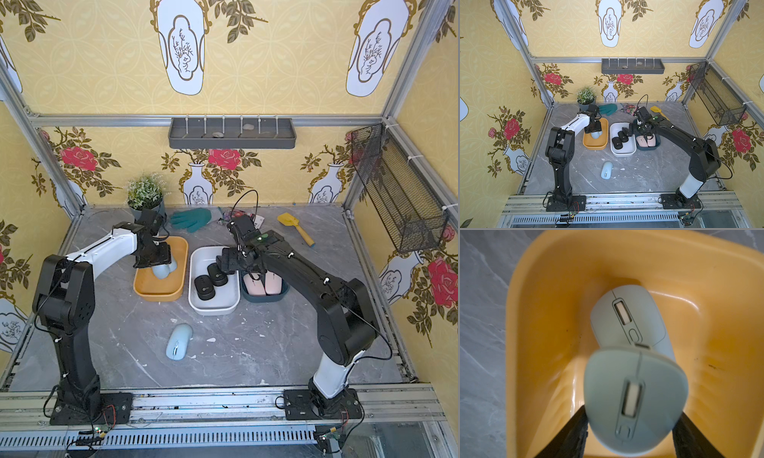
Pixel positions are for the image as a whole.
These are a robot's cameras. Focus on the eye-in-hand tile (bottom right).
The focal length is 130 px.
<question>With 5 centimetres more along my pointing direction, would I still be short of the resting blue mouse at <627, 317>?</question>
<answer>No</answer>
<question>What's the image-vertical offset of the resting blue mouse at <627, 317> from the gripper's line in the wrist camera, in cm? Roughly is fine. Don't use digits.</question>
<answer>Up by six centimetres</answer>
